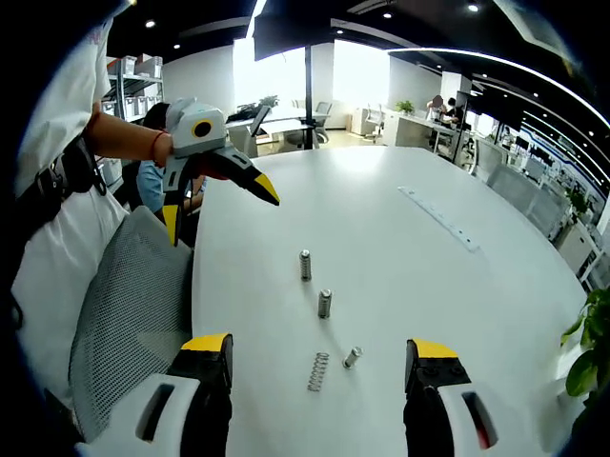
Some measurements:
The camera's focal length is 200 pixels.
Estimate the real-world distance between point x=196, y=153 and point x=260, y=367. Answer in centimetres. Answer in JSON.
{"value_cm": 29.7}

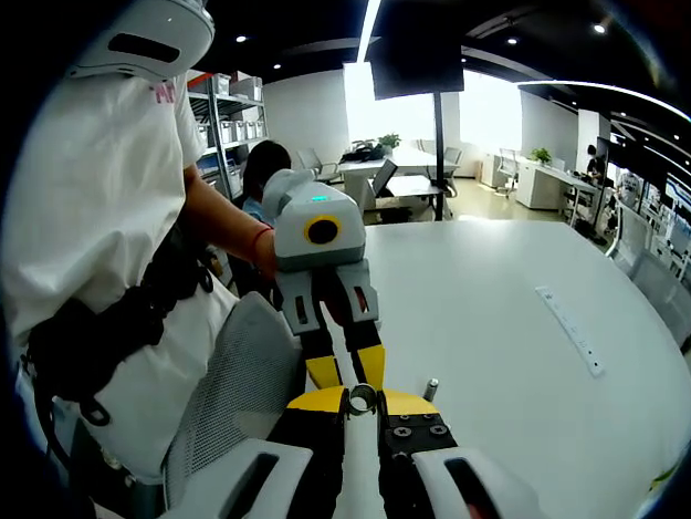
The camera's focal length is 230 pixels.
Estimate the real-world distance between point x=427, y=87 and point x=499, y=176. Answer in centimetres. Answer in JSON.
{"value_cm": 405.0}

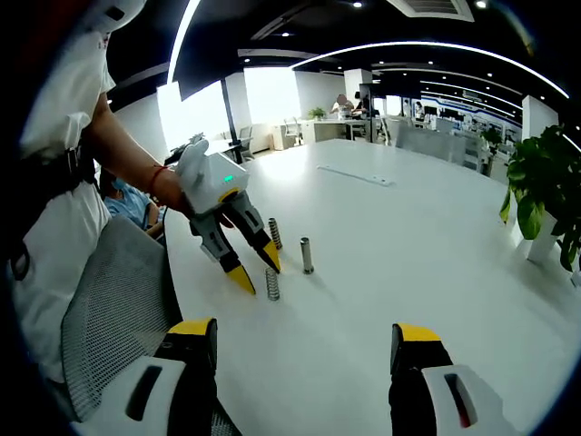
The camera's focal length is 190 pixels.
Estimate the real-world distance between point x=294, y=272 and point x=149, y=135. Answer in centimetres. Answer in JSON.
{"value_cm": 456.0}

